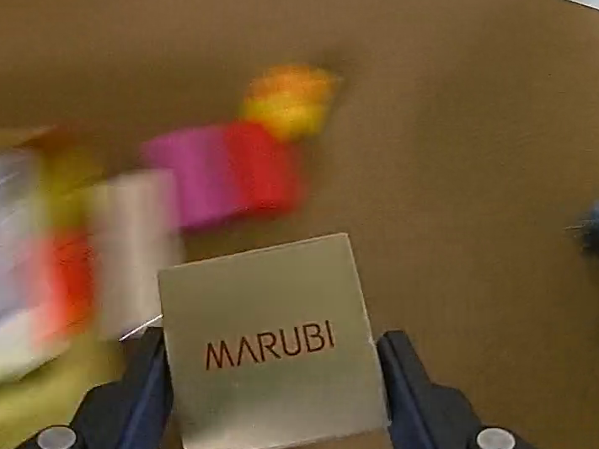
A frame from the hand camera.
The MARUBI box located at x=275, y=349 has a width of 4.4 cm.
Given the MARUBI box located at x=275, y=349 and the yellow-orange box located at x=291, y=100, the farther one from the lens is the yellow-orange box.
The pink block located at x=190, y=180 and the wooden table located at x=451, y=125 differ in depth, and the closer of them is the pink block.
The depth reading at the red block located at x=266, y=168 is 29.0 cm.
